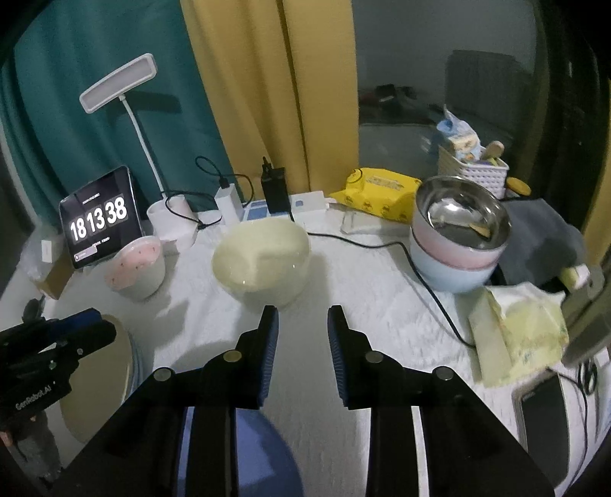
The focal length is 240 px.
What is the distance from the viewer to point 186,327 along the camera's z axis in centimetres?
27.3

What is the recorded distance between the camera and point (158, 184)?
40.5 cm

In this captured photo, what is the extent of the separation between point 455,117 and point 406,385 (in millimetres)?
405

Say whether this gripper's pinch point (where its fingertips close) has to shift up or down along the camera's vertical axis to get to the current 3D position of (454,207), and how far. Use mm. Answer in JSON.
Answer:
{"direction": "up", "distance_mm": 86}

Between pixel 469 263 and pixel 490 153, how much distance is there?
0.229 meters

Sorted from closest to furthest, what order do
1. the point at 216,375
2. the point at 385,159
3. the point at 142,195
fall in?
the point at 216,375, the point at 142,195, the point at 385,159

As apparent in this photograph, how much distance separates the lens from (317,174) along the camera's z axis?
39.2 cm

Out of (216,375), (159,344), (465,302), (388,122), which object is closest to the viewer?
(216,375)

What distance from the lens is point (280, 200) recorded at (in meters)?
0.370

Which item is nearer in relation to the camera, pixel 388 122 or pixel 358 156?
pixel 358 156

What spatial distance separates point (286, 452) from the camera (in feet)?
0.502

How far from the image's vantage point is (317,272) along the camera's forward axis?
0.314 m

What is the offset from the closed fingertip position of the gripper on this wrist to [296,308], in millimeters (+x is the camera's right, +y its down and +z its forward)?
(-8, 34, 148)

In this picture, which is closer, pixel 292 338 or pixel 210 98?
pixel 292 338

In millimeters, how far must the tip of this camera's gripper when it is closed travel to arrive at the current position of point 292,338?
135

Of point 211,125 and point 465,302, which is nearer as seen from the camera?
point 465,302

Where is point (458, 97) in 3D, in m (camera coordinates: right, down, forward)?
(0.465, -0.455, 0.477)

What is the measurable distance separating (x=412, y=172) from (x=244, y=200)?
483 millimetres

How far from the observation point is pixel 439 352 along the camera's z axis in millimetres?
200

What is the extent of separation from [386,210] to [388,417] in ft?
1.029

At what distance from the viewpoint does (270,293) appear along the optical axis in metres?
0.231

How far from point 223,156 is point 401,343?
435 mm

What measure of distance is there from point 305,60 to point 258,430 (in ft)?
1.401

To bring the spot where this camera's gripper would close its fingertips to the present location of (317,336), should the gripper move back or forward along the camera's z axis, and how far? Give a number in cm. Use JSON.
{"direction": "forward", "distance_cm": 11.6}

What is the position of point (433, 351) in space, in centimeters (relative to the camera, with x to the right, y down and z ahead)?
(13.7, 10.6, 20.3)

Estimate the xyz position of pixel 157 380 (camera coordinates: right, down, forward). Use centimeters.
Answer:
(-5.0, 4.5, 6.0)

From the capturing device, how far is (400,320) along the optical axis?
239mm
